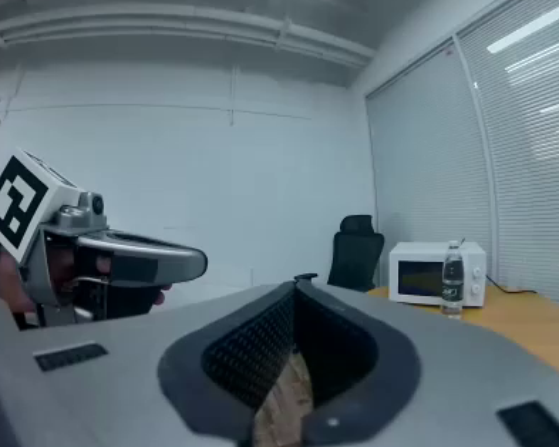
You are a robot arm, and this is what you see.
Query: What's the front-to-back distance from the point at 145,269 to the point at 233,116, relative to the camera? (Unit: m) Tell me briefly.
Result: The depth of the point at 233,116 exceeds that of the point at 145,269 by 1.61 metres.
Query: If I'm looking through this camera, how far away is the point at 427,6? (Unit: m) Tell me briefly.
Result: The point at 427,6 appears at a camera distance of 0.88 metres.
Query: Please estimate how far the point at 427,6 lies from the point at 361,47. (Unit: m) Tell me briefly.
Result: The Euclidean distance from the point at 427,6 to the point at 361,47 measures 0.72 metres.
